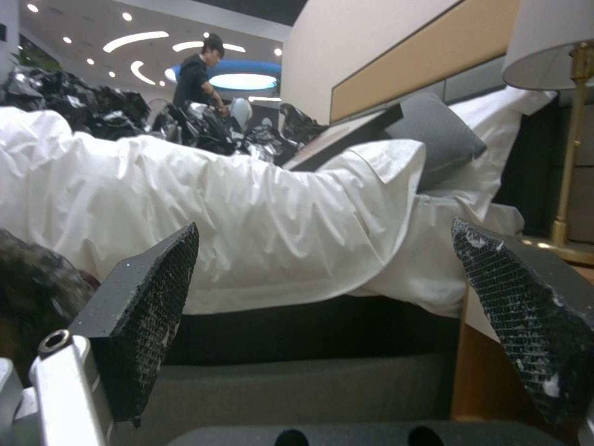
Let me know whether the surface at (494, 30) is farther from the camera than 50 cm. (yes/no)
Yes.

